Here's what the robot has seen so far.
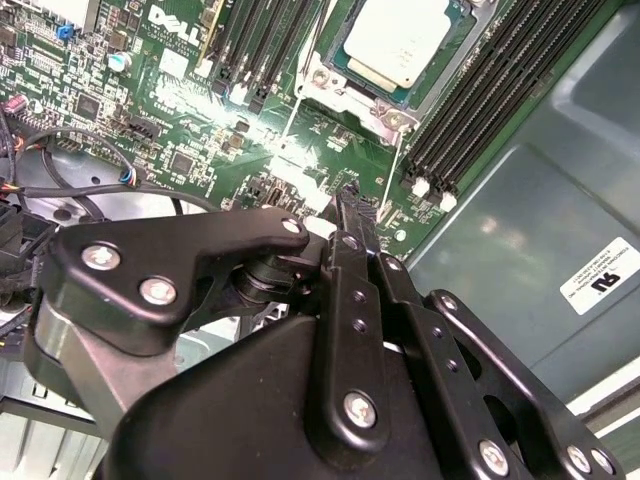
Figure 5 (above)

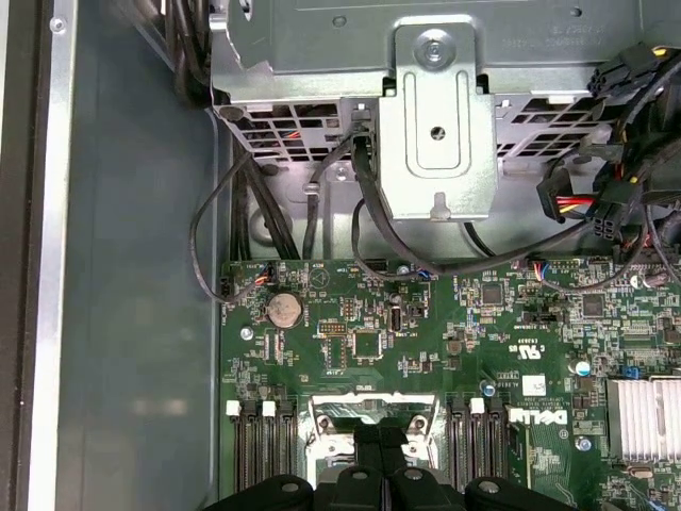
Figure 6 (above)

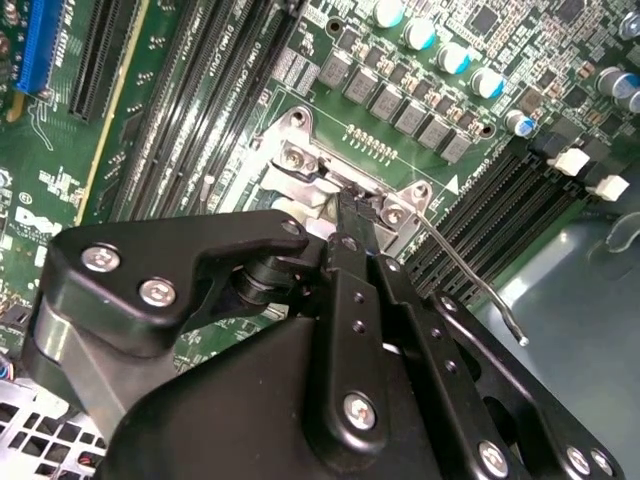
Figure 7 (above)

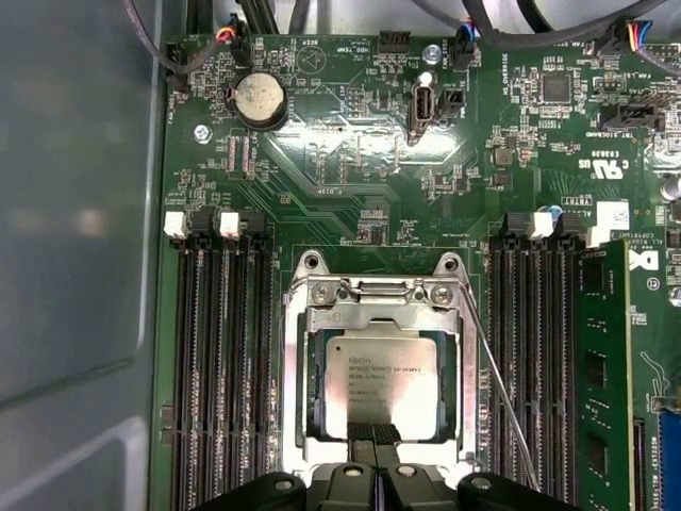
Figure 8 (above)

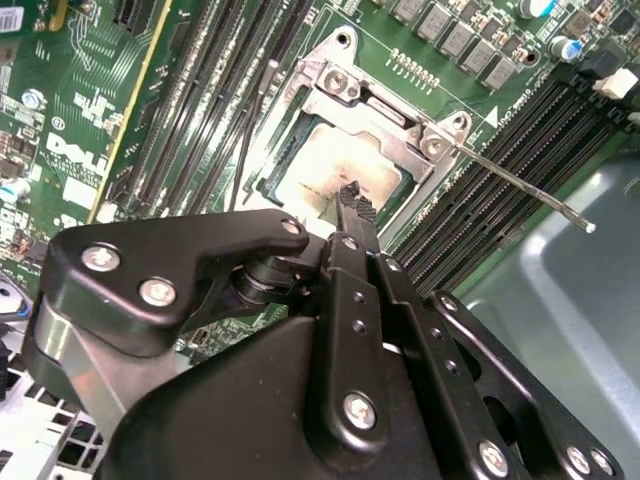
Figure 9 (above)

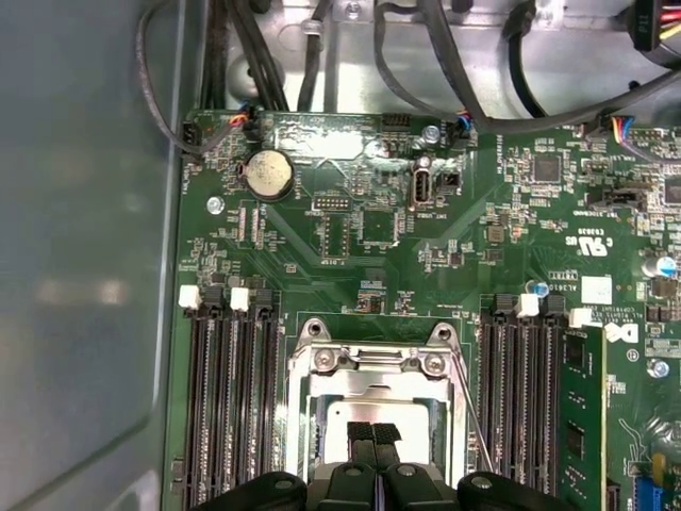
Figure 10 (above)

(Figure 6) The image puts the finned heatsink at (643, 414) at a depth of 230mm.
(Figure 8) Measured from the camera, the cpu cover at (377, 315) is 161mm away.
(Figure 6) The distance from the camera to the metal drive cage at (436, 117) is 175mm.
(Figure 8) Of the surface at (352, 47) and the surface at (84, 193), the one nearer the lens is the surface at (84, 193).
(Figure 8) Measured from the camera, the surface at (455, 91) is 164mm away.
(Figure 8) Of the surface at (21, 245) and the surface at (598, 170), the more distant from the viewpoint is the surface at (598, 170).
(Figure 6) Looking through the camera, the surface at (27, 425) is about 107mm away.
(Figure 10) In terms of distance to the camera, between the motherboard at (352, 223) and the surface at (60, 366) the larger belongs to the motherboard at (352, 223).
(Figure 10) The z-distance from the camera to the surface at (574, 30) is 205mm.
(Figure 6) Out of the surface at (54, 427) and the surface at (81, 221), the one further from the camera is the surface at (81, 221).
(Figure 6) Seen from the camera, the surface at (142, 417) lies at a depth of 170mm.
